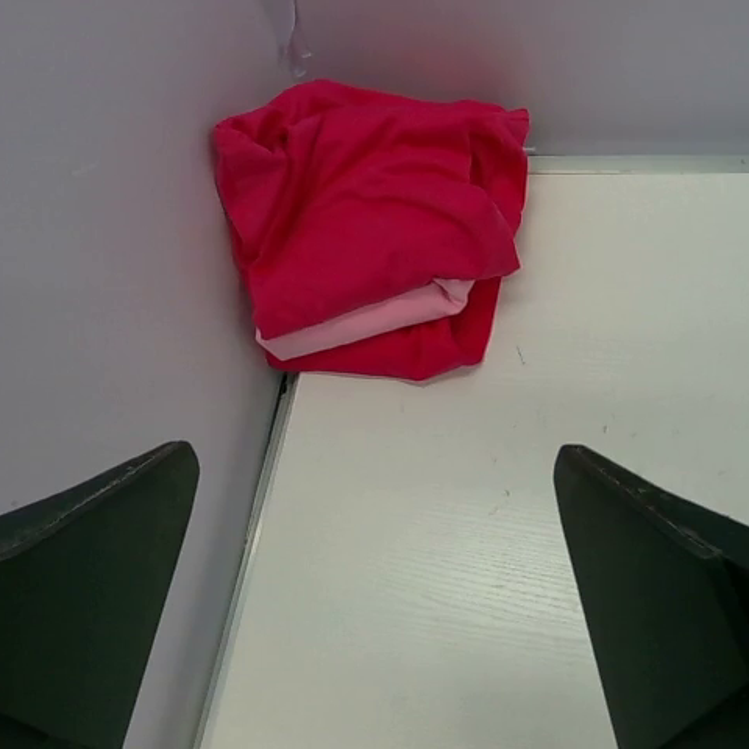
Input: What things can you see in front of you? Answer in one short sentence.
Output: I can see a red piece of fabric with a pink part showing, a pale tabletop with grey walls around it, and my two dark gripper fingers.
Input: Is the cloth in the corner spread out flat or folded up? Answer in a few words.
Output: Loosely folded up
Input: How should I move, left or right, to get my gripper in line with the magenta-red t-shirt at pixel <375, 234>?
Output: Left.
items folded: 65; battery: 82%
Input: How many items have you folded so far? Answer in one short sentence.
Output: I have folded 65 items so far.
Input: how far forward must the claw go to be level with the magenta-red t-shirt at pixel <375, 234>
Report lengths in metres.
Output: 0.291 metres.
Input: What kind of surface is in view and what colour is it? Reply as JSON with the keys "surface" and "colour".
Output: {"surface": "tabletop", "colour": "white"}
